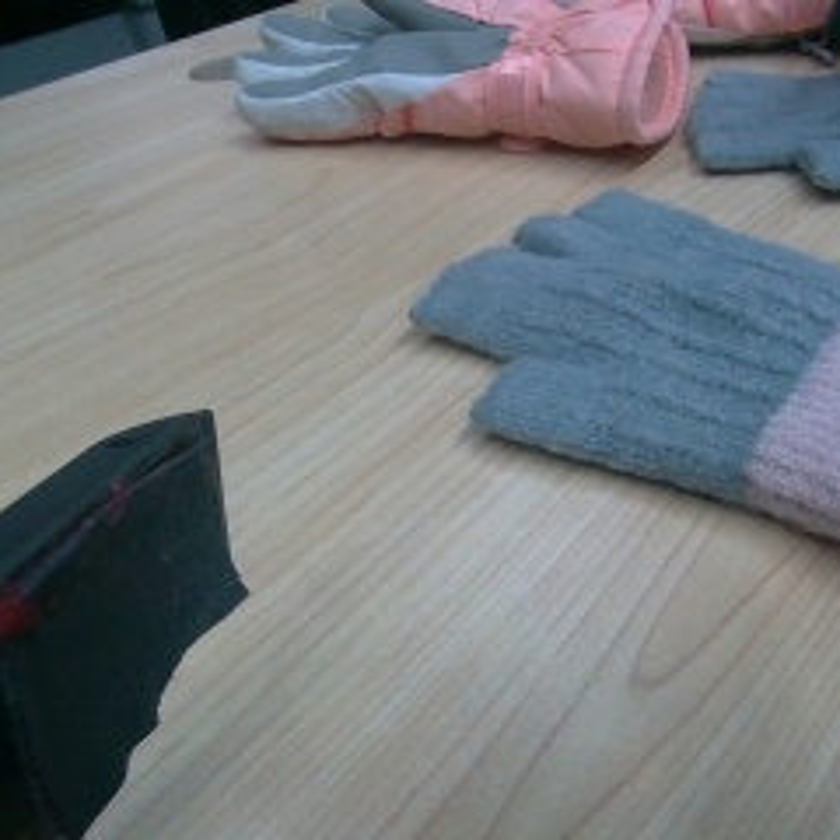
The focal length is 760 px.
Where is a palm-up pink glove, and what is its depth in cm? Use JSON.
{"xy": [561, 71], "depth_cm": 27.8}
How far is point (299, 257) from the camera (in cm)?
25.9
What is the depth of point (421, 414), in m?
0.193
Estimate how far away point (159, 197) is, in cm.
30.7
